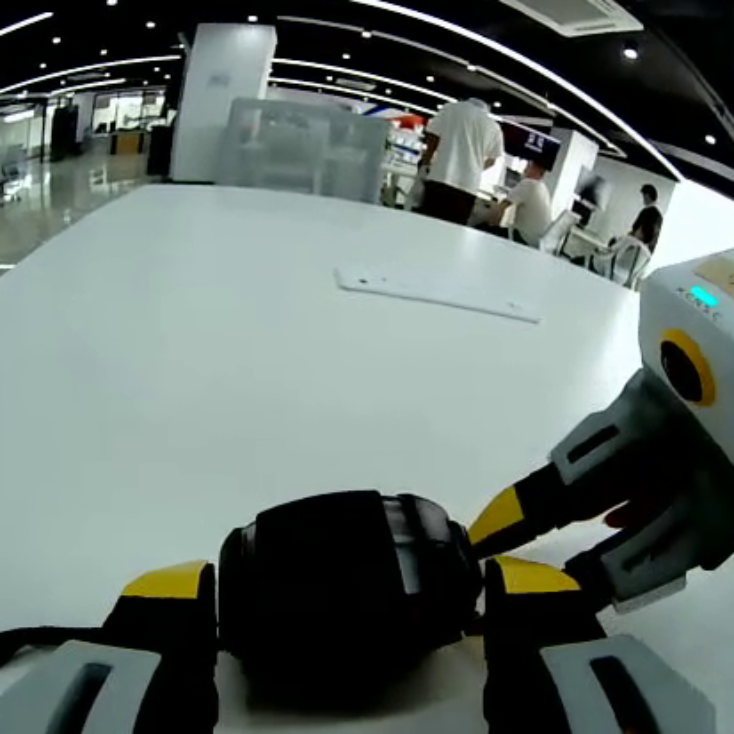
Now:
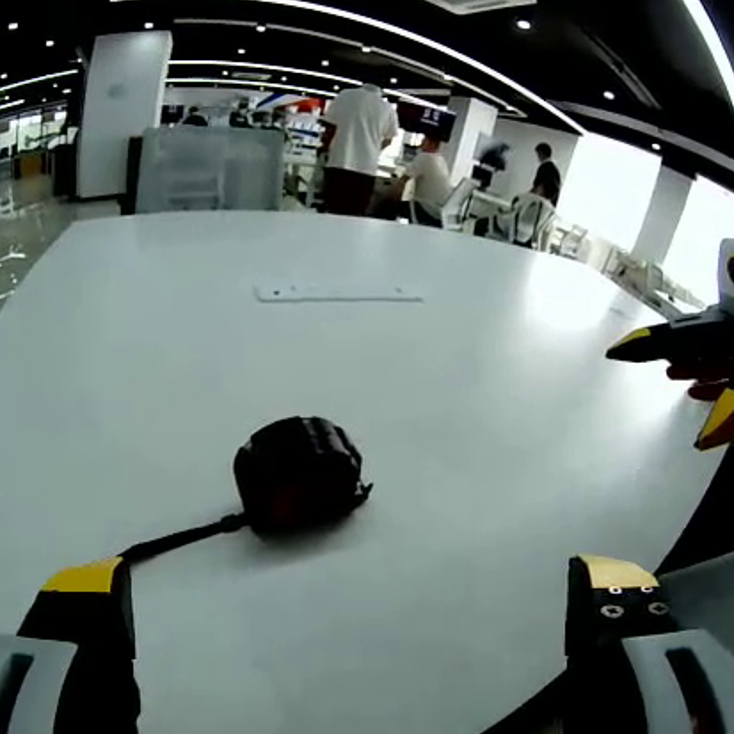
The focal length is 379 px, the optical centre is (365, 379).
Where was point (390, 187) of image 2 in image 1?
[489, 210]
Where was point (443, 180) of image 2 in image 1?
[544, 210]
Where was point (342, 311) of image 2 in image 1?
[444, 318]
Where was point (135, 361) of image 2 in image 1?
[150, 334]
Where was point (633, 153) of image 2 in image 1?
[729, 206]
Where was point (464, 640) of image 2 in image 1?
out of view
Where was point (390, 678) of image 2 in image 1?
out of view
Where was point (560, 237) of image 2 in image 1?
hidden
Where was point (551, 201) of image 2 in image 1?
[649, 247]
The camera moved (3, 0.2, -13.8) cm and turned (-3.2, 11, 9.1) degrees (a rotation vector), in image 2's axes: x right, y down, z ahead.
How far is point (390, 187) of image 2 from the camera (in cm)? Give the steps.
In image 1: (489, 210)
Lens distortion: too large to triangulate
Estimated depth ≈ 324.8 cm
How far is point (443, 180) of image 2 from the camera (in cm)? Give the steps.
In image 1: (544, 210)
Lens distortion: too large to triangulate
Estimated depth ≈ 318.7 cm
